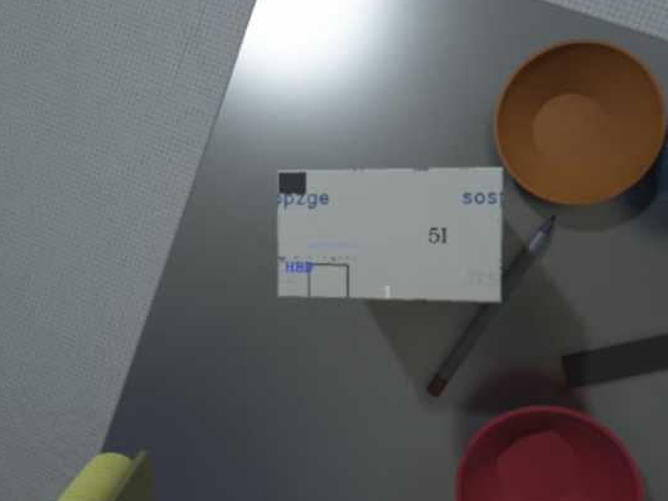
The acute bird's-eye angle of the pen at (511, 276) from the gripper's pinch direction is 55°.
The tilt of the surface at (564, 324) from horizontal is 0°.
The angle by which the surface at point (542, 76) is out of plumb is 45°.
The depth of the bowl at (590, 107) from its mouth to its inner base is 0.9 inches.
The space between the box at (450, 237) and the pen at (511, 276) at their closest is 0.5 inches.
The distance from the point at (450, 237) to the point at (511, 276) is 5.6 inches.
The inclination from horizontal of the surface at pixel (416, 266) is 0°.
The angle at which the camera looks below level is 78°.
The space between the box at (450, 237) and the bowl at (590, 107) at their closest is 0.6 inches.
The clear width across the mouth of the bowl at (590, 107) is 3.3 inches.
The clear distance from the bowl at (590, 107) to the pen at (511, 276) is 0.7 inches.
